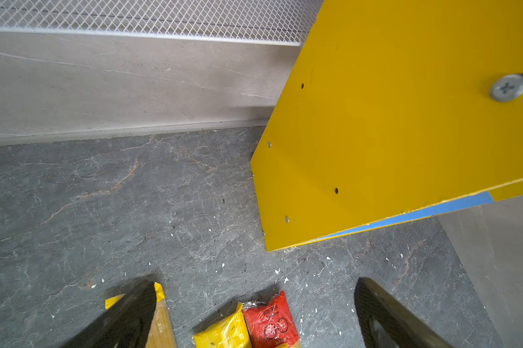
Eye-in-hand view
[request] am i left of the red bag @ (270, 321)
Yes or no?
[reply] yes
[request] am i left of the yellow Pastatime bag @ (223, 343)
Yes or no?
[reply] no
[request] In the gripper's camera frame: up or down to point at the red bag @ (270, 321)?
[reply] Down from the camera's view.
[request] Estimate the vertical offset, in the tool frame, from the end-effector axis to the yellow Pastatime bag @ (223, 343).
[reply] A correction of 29.4 cm down.
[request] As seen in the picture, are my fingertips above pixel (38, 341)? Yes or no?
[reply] Yes.
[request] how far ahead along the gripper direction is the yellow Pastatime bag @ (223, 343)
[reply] 12.5 cm in the pointing direction.
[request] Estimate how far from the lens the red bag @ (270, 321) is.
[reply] Roughly 36.2 cm from the viewpoint.
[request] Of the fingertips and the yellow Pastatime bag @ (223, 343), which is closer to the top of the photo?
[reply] The fingertips are closer to the top edge than the yellow Pastatime bag @ (223, 343).
